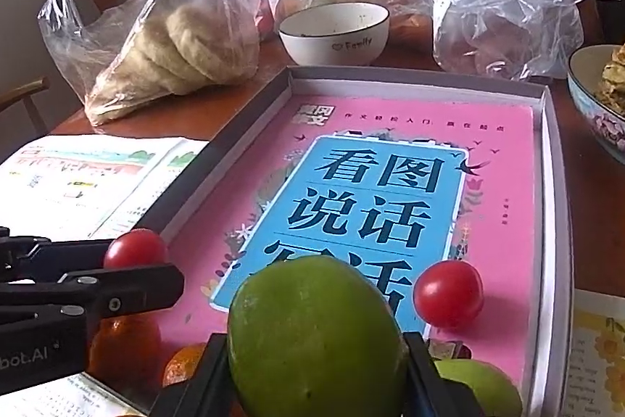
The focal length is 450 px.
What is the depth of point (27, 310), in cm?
10.5
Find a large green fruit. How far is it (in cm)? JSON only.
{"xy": [316, 342], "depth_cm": 9.2}
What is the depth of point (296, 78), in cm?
38.4
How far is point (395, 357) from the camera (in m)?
0.097
